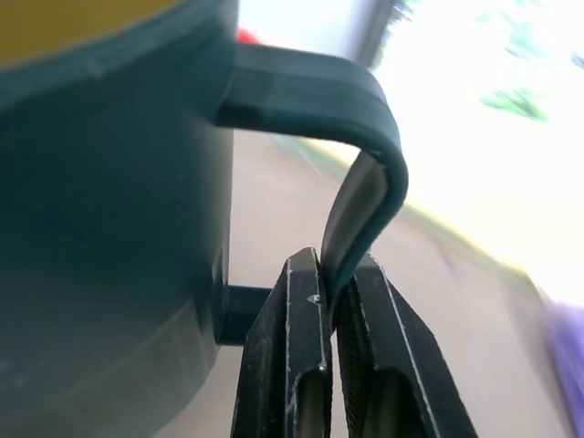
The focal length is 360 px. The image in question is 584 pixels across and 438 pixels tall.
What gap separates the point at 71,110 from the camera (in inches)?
2.12

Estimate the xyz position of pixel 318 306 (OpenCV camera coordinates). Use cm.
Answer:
(0.6, 1.6, 6.7)

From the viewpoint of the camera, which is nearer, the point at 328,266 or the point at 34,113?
the point at 34,113

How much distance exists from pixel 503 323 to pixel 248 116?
23.2 cm

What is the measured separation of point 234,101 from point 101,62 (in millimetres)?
20

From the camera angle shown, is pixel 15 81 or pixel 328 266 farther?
pixel 328 266

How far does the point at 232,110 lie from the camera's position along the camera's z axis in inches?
2.28

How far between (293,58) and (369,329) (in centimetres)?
5.1

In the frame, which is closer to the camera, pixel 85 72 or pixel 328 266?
pixel 85 72

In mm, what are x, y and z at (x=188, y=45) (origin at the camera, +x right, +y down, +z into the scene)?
(-17, -30, 61)

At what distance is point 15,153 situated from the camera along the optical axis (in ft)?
0.183

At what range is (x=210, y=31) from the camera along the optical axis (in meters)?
0.062

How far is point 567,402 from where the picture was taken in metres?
0.189

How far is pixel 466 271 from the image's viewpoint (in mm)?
252

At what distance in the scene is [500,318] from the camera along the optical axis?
22.5cm

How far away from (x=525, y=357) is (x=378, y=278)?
0.190m

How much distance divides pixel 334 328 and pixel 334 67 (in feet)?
0.177

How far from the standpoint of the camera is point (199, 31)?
6.1cm

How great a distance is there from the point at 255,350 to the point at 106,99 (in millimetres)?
48

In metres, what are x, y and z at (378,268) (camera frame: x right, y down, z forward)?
(0.019, 0.010, 0.075)

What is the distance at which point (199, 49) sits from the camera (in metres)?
0.062
